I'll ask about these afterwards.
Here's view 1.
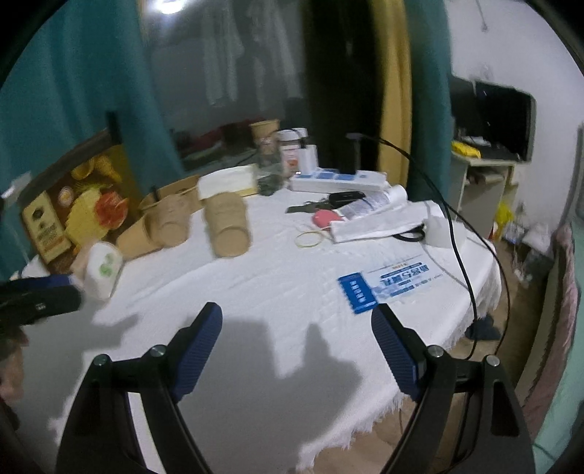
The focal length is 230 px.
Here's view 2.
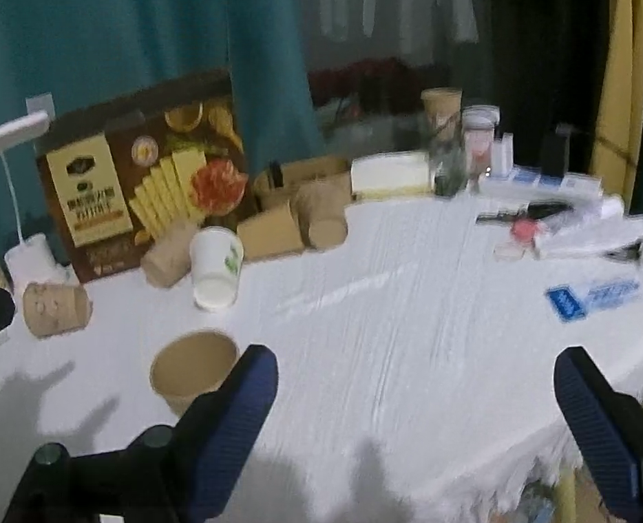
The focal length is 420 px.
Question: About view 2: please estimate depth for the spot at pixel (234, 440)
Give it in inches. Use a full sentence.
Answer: Relative to the camera, the spot at pixel (234, 440) sits at a depth of 3.6 in.

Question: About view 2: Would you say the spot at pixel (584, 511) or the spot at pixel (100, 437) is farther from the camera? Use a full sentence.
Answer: From the camera's viewpoint, the farther of the spot at pixel (584, 511) and the spot at pixel (100, 437) is the spot at pixel (584, 511).

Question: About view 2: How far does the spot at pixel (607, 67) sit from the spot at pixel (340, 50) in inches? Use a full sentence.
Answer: The spot at pixel (607, 67) lies at a distance from the spot at pixel (340, 50) of about 30.9 in.

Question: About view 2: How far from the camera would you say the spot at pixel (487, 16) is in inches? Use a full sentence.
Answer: The spot at pixel (487, 16) appears at a camera distance of 43.4 in.

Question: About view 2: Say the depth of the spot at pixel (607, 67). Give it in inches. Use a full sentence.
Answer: The estimated depth of the spot at pixel (607, 67) from the camera is 28.6 in.

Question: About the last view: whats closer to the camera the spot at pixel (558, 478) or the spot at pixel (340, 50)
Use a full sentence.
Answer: Of the spot at pixel (340, 50) and the spot at pixel (558, 478), the one nearer the lens is the spot at pixel (558, 478).

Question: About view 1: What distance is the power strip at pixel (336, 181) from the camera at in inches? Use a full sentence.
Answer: The estimated depth of the power strip at pixel (336, 181) from the camera is 16.0 in.

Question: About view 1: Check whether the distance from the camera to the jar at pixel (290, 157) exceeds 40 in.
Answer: no

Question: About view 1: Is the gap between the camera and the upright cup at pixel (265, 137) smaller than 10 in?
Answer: no

